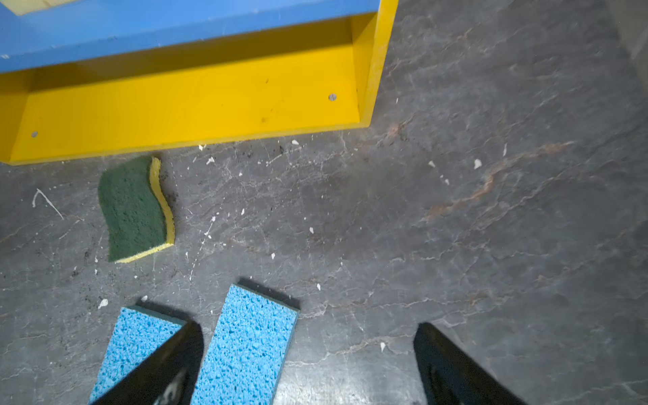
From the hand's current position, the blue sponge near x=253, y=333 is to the left.
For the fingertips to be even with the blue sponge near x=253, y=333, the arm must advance 8.3 centimeters.
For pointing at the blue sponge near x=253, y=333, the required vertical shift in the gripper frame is down.
